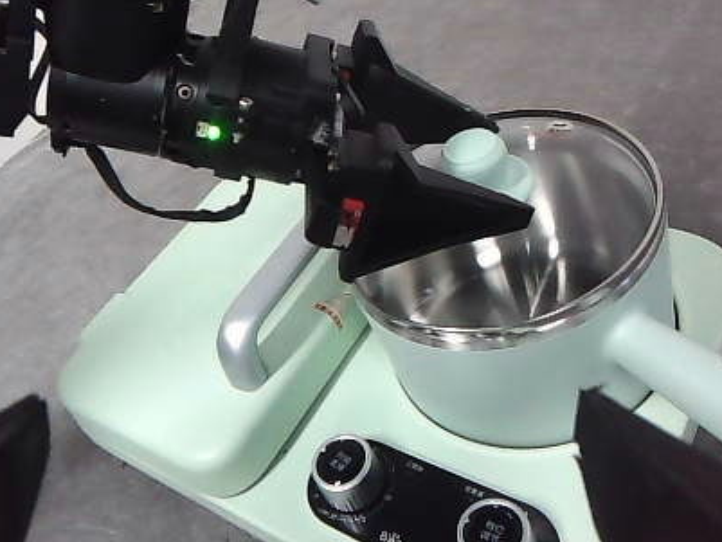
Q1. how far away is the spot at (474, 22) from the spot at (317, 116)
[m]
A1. approx. 0.534 m

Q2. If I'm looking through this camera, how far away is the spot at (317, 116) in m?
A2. approx. 0.331 m

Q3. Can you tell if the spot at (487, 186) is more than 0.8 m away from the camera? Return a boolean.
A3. false

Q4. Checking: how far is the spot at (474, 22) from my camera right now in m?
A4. approx. 0.813 m

